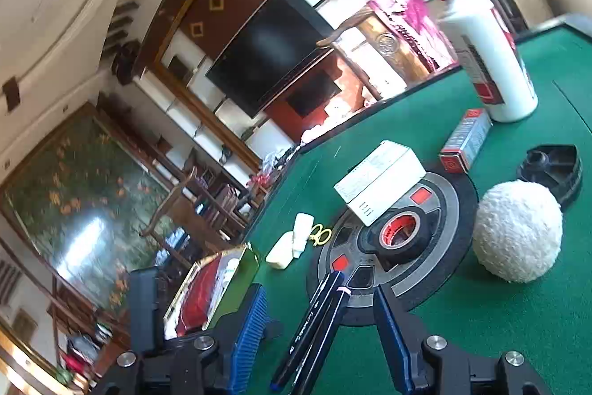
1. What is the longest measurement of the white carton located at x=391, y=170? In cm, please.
10.2 cm.
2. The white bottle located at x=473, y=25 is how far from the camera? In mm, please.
196 mm.
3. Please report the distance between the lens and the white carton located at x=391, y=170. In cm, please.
30.8 cm.
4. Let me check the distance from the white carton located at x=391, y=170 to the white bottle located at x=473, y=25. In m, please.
0.195 m.
